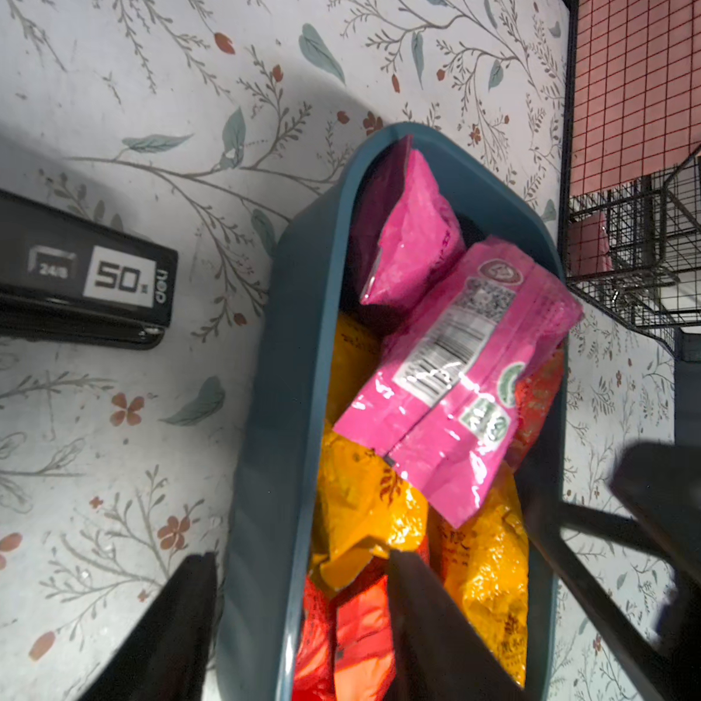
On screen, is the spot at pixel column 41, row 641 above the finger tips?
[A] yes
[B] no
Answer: B
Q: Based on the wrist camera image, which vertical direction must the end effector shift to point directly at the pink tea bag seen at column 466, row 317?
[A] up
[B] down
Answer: A
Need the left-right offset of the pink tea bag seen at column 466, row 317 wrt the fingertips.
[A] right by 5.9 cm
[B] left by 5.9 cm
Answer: A
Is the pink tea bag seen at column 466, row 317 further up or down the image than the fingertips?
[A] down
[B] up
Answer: B
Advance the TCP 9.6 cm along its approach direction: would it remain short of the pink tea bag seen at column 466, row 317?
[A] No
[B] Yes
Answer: A
